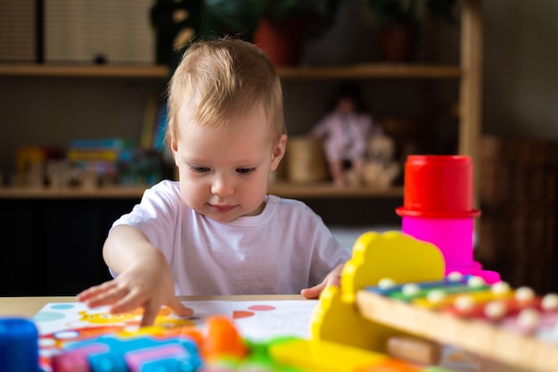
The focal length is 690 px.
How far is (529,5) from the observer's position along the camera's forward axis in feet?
9.46

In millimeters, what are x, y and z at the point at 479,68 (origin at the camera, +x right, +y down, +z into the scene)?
(725, -426, 2510)

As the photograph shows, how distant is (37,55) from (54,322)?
214cm

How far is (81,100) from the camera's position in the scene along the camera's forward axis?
2.85 meters

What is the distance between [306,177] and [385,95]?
1.90 ft

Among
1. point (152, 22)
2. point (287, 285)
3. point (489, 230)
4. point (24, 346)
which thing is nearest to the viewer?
point (24, 346)

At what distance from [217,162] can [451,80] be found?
7.19 ft

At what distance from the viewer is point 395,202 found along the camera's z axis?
9.71 feet

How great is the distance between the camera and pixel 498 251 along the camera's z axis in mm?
2521

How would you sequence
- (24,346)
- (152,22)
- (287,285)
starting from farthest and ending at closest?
(152,22) > (287,285) > (24,346)

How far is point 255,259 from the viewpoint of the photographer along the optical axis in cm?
105

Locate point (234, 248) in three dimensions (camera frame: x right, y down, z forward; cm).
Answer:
(-7, 9, 105)

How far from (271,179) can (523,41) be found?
4.08ft

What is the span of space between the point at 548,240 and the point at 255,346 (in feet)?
7.23

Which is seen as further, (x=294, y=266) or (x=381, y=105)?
(x=381, y=105)

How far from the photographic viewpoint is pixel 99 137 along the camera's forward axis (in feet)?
9.38

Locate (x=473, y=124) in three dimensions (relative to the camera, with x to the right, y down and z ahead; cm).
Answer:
(69, -22, 246)

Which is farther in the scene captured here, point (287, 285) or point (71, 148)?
point (71, 148)

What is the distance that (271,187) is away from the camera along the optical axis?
8.20ft

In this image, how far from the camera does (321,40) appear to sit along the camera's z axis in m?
2.88

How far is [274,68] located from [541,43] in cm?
221

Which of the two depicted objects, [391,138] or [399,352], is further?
[391,138]

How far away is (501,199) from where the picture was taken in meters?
2.50
